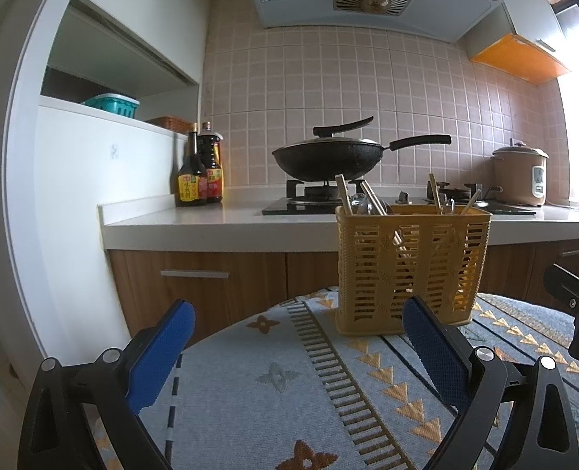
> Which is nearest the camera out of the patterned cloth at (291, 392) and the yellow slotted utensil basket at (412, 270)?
The patterned cloth
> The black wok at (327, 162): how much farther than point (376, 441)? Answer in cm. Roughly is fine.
46 cm
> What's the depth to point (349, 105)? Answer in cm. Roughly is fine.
92 cm
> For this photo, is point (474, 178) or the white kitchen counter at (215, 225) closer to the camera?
The white kitchen counter at (215, 225)
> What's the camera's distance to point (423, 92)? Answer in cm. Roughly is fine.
88 cm
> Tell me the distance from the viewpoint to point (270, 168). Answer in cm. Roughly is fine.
99 cm
